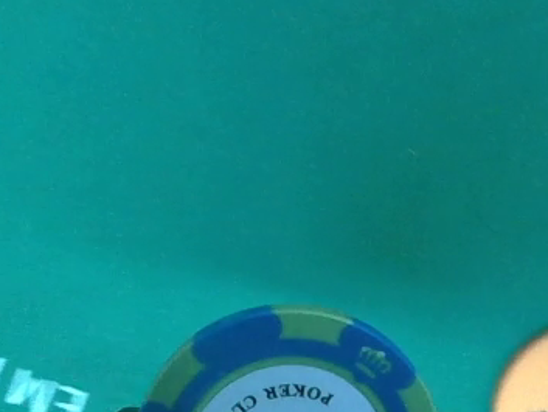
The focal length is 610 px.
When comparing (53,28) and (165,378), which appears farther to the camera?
(53,28)

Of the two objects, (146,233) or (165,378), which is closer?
(165,378)

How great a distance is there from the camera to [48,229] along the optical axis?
15.9 cm

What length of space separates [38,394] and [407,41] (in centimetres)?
13.5

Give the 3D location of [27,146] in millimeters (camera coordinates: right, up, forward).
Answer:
(-64, 15, 158)

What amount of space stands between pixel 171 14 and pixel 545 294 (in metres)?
0.122

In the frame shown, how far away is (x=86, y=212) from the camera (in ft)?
0.522

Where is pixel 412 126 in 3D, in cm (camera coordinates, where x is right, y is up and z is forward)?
(3.6, 2.0, 15.9)

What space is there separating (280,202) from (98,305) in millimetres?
55

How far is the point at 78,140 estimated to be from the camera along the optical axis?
15.8 centimetres

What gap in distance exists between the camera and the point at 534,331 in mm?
161

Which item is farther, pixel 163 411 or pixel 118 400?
pixel 118 400

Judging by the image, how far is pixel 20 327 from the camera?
0.160 metres

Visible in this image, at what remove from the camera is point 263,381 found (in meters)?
0.076

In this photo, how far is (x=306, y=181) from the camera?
15.9 centimetres

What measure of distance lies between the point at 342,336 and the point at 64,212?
0.346ft

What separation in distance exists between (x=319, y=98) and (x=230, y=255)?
1.84 inches

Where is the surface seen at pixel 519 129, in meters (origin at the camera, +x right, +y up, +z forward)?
(0.064, 0.020, 0.159)

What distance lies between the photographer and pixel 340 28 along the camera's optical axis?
15.7 cm

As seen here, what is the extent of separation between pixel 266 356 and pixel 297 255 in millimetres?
85

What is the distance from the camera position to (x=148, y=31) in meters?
0.157
